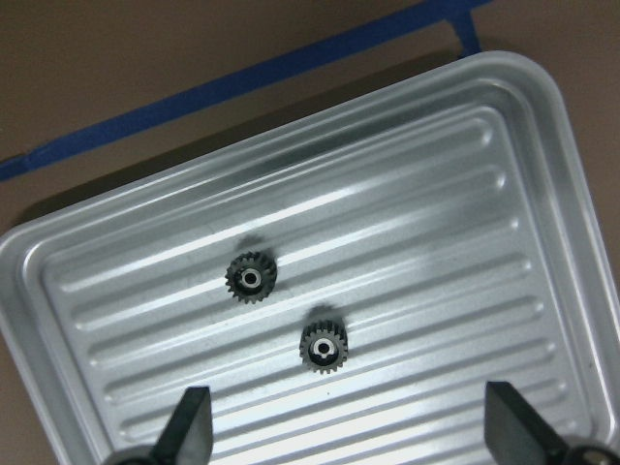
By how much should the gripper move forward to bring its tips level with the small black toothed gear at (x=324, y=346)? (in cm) 3.7 cm.
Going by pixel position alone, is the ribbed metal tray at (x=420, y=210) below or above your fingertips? Above.
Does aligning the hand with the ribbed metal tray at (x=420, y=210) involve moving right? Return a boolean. True
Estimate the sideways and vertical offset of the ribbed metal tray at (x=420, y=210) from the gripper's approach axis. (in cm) 3.5 cm to the right, then 6.3 cm up.
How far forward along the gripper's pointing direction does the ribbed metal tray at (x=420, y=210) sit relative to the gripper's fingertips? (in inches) 1.6 in.
